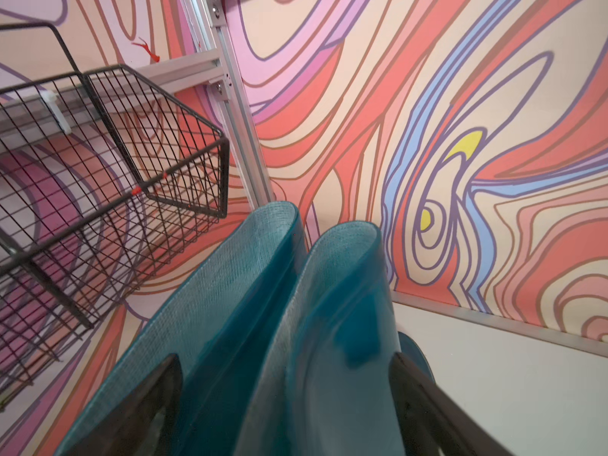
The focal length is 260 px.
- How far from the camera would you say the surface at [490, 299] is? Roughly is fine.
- About 16 inches.
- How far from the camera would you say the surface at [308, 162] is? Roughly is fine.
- About 16 inches.
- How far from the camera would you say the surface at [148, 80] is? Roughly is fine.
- About 9 inches.
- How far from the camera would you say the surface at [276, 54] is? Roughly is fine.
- About 13 inches.
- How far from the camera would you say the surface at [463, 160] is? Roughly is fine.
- About 13 inches.
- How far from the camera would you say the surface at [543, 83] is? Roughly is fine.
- About 10 inches.
